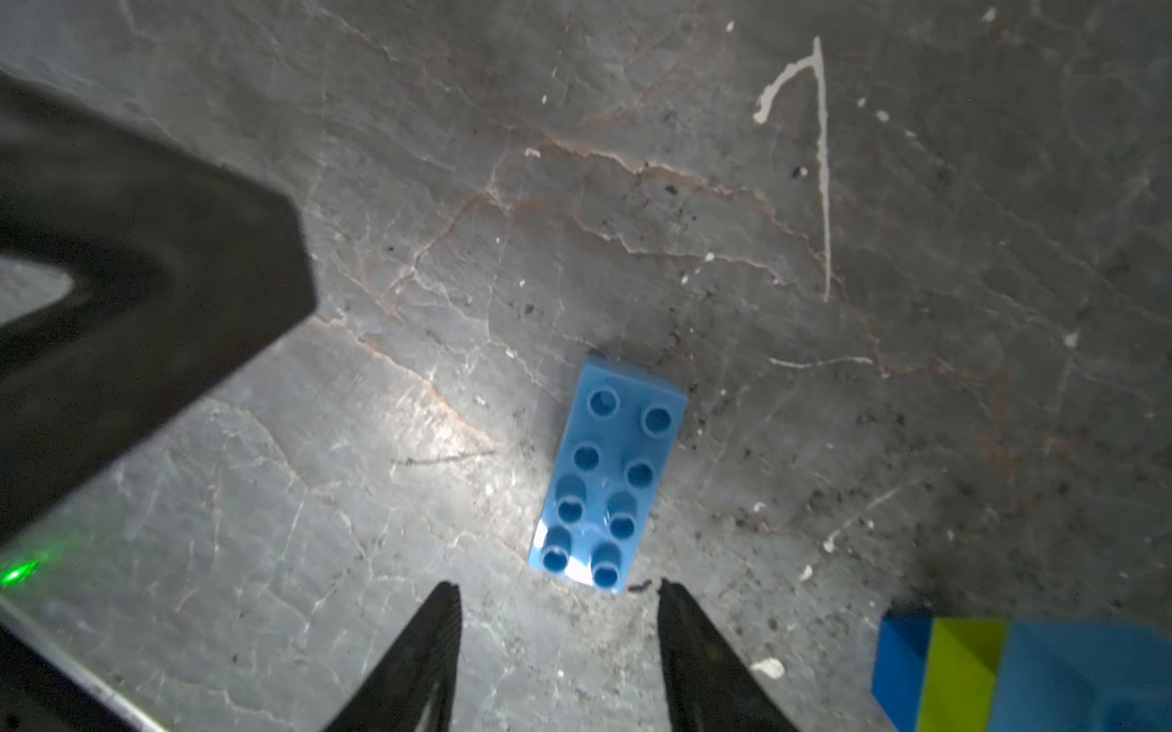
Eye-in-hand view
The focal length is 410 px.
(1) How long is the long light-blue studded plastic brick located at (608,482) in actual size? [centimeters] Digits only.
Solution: 6.2
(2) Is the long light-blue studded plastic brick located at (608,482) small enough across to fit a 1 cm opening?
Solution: No.
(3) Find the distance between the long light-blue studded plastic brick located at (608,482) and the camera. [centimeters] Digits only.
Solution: 12.0
